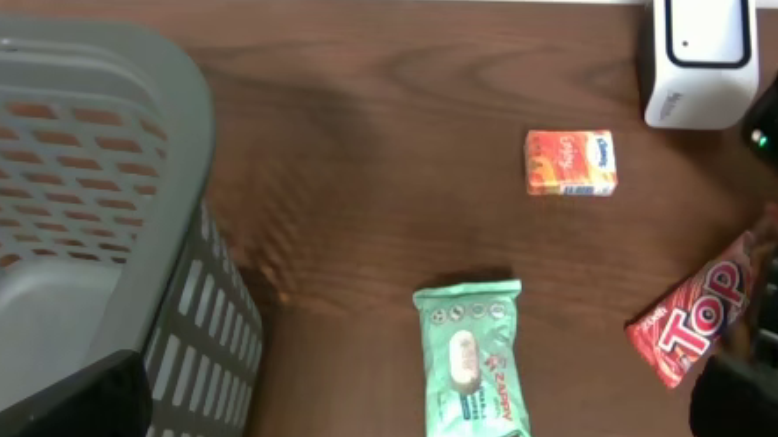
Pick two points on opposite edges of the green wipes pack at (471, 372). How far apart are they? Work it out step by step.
True size ≈ 6.5 cm
Endpoints: (428, 376), (517, 369)
Apparent size = √((517 − 428)² + (376 − 369)²) = 89 px
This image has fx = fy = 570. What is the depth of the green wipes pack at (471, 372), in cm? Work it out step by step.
Depth = focal length × true size / apparent size = 570 × 6.5 / 89 = 41.6 cm
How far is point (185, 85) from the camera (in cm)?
22.6
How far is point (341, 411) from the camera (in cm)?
43.0
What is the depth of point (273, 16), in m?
0.624
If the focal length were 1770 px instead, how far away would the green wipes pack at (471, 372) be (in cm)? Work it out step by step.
Depth = focal length × true size / apparent size = 1770 × 6.5 / 89 = 129.3 cm
